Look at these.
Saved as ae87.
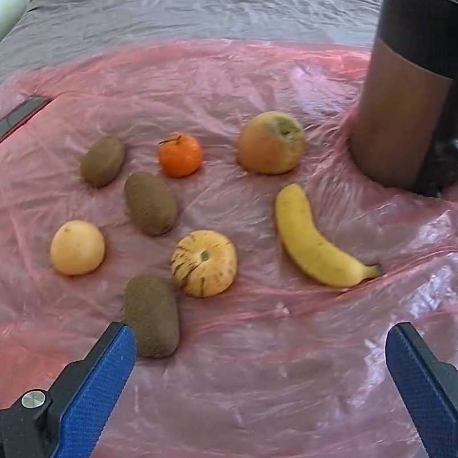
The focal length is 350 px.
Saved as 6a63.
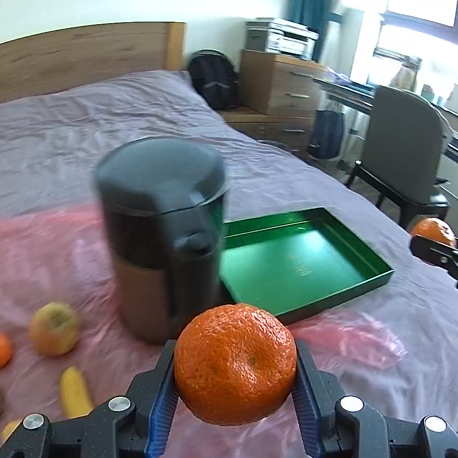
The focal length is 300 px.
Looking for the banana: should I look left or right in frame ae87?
right
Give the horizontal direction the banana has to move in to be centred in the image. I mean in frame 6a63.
right
